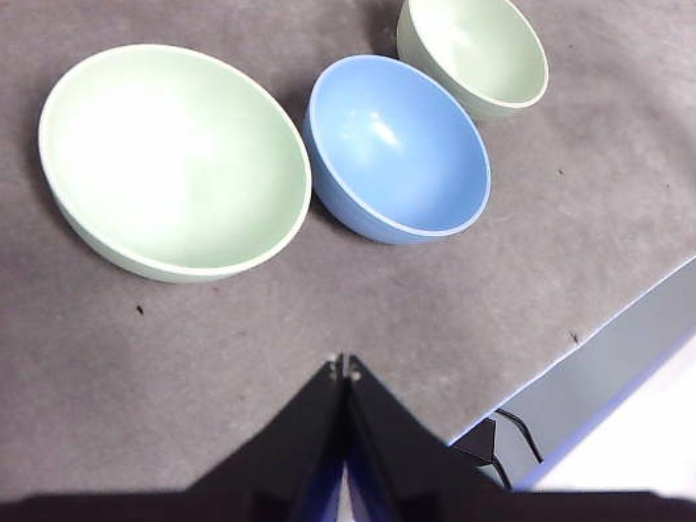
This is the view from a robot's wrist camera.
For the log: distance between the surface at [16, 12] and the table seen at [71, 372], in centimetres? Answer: 22.4
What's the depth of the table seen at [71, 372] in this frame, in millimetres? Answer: 292
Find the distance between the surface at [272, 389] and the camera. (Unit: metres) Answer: 0.336
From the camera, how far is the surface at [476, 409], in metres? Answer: 0.396
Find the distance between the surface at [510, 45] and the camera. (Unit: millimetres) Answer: 526
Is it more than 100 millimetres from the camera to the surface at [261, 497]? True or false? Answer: false
